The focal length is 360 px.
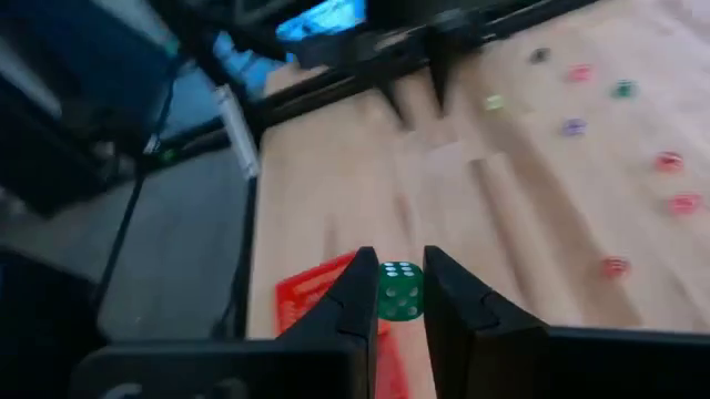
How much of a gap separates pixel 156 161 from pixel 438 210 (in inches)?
22.53

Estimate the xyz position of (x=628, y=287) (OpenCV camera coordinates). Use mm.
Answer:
(242, 81, 326)

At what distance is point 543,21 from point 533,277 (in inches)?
16.78

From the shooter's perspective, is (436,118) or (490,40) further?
(490,40)

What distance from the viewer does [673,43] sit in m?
0.453

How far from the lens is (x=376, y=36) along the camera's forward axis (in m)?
0.273

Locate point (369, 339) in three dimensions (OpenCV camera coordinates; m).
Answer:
(0.001, 0.025, 0.063)

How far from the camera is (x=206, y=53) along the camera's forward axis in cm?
55.1

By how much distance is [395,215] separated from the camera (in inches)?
18.18

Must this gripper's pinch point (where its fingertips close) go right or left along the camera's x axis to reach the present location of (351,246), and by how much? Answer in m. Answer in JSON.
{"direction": "left", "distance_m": 0.025}

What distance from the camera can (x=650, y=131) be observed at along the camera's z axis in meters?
0.400

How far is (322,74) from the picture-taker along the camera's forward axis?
0.661m

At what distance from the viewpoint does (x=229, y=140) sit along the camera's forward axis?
69.0 centimetres

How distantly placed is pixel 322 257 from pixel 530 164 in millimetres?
282

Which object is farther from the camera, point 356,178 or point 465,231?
point 356,178

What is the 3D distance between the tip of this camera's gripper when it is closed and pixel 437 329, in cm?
3.8

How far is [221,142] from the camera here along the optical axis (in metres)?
0.693

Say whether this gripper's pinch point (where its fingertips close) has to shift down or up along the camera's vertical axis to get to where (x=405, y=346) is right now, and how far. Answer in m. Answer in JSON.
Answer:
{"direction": "down", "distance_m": 0.132}

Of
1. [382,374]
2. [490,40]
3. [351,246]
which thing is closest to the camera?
[382,374]

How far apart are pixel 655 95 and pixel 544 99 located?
0.389ft

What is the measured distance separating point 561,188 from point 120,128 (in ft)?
2.322

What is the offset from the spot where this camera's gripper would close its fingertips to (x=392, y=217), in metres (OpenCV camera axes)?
(0.028, 0.005, 0.352)

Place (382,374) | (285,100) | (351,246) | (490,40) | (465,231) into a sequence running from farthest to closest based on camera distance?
(285,100) → (490,40) → (351,246) → (465,231) → (382,374)

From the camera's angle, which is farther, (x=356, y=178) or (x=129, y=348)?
(x=356, y=178)

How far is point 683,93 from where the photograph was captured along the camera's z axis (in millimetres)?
411

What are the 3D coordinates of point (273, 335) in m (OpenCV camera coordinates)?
(-0.106, 0.162, 0.428)

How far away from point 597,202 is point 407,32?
26.5 cm
